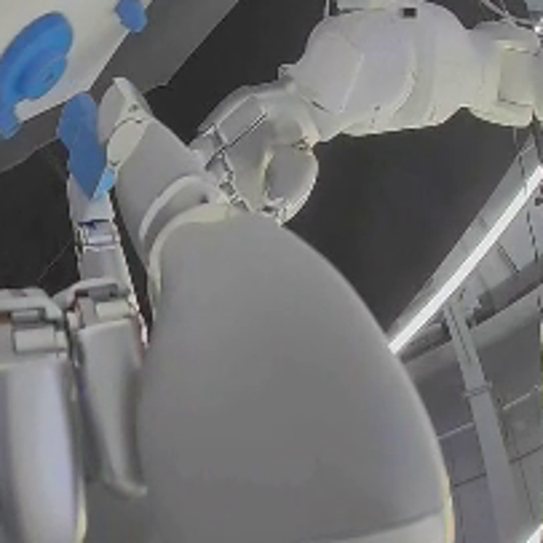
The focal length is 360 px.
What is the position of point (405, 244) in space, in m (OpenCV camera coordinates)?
(0.503, -0.075, 1.330)

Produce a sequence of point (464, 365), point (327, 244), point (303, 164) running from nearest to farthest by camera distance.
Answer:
point (303, 164) → point (327, 244) → point (464, 365)

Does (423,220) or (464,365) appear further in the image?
(464,365)

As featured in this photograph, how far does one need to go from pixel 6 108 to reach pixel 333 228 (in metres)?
1.107

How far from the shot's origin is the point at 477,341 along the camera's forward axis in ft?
9.842

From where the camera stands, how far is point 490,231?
2.420 m

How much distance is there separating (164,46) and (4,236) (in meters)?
0.550

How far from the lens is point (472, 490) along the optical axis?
2.575 metres

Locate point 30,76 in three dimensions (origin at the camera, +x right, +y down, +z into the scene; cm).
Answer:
(-14.4, -9.8, 17.4)

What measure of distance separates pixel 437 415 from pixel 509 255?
132.6 cm

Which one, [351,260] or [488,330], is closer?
[351,260]

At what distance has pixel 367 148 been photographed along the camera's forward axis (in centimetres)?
115.7

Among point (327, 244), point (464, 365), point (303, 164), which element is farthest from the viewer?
point (464, 365)

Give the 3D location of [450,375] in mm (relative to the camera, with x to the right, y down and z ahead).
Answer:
(1555, 706, 2934)

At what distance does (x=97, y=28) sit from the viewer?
0.250 metres

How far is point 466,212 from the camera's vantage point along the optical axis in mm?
1372

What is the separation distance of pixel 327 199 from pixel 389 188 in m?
0.236

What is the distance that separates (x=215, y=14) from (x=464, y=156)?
106.8 cm

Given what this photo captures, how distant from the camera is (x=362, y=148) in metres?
1.152

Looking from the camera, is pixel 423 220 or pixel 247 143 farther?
pixel 423 220

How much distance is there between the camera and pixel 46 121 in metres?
0.322

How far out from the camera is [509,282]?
9.934ft

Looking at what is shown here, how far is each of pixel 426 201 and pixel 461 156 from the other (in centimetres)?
20.2
